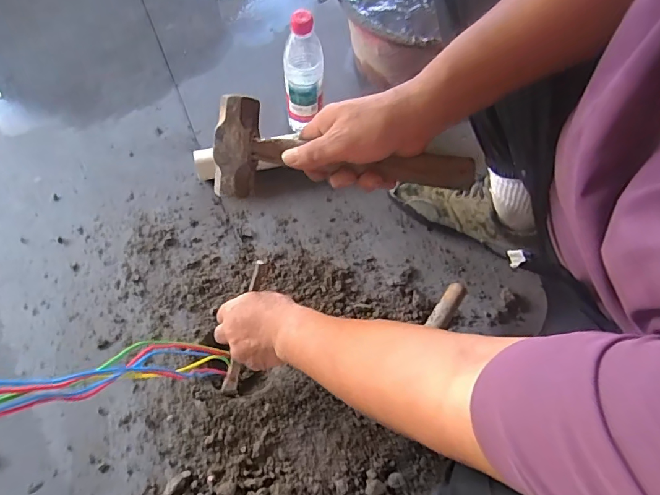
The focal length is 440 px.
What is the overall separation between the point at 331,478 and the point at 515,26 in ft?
1.774

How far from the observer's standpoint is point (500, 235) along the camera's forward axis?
0.676 metres

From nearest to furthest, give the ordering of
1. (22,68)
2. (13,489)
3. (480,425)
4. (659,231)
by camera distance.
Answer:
(659,231), (480,425), (13,489), (22,68)

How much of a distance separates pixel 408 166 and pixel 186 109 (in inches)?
22.66

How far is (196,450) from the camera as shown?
1.927ft

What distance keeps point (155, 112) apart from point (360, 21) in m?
0.413

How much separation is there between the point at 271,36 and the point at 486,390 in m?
0.877

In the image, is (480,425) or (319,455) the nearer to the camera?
(480,425)

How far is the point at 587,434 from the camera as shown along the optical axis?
0.679ft

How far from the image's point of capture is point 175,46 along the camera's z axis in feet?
3.015

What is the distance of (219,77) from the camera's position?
2.892 ft

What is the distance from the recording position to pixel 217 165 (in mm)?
443

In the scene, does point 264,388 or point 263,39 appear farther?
point 263,39

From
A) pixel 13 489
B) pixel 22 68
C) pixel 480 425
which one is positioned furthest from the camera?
pixel 22 68

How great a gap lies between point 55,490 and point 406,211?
635mm

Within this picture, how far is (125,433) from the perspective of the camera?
23.36 inches

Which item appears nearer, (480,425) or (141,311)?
(480,425)

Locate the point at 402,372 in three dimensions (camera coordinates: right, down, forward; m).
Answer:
(0.049, 0.084, 0.304)

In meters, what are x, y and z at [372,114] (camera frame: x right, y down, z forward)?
(0.036, -0.115, 0.387)

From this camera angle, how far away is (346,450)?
1.943ft

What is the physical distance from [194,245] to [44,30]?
0.634 m

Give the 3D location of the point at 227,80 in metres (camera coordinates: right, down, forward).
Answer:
(-0.207, -0.335, 0.880)

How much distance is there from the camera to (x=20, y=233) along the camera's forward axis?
71.3cm
